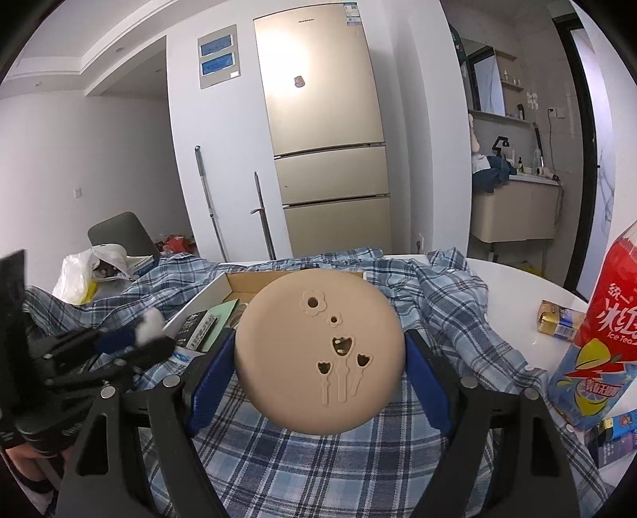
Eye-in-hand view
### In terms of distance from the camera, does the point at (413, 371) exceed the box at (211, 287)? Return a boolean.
False

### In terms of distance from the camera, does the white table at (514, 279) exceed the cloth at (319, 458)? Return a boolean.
True

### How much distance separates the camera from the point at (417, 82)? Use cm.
96.7 centimetres

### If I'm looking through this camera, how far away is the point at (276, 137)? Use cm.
102.7 centimetres

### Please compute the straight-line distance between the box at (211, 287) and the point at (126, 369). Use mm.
275 millimetres

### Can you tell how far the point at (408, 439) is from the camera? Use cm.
15.6 centimetres

